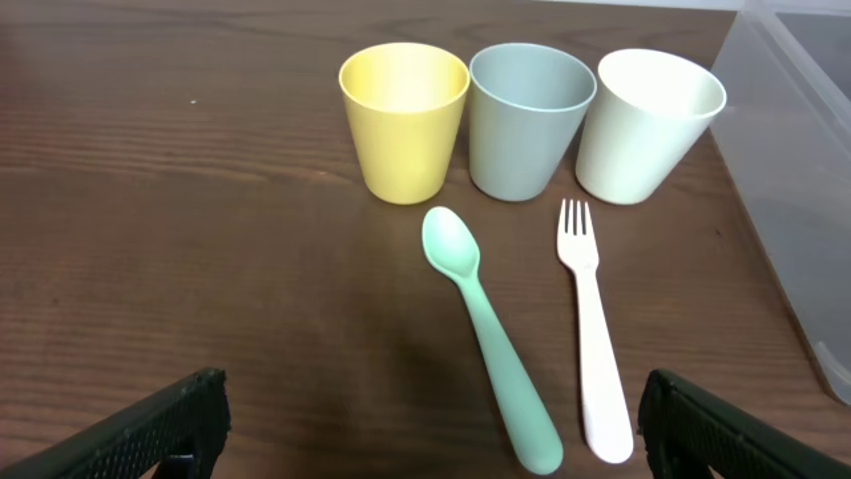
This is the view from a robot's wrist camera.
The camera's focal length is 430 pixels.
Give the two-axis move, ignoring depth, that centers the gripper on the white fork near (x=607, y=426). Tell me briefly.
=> Roughly 8 cm right and 10 cm down.
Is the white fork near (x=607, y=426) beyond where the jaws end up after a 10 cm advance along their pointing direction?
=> No
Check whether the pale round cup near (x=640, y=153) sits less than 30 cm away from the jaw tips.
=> Yes
